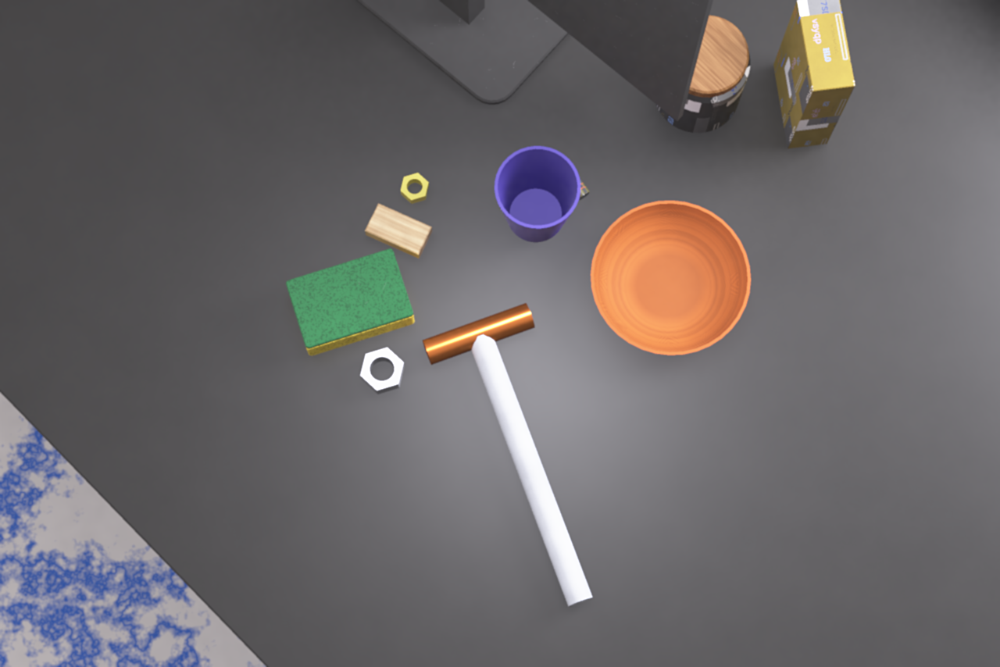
**Question:** Give me a length estimate for the sponge @ (350,302).
(A) 0.1 m (B) 0.2 m (C) 0.3 m
**Answer:** (A) 0.1 m

**Question:** How far does the camera sit from the sponge @ (350,302)?
(A) 1.0 m (B) 4.3 m (C) 8.8 m (D) 2.1 m
**Answer:** (D) 2.1 m

**Question:** Distance of the bowl @ (670,277) from the lens?
(A) 1.1 m (B) 2.1 m
**Answer:** (B) 2.1 m

**Question:** check: width of the sponge @ (350,302) < 0.04 m?
(A) Yes (B) No
**Answer:** (B) No

**Question:** Does the bowl @ (670,277) fit in 0.099 m of space side to side?
(A) Yes (B) No
**Answer:** (B) No

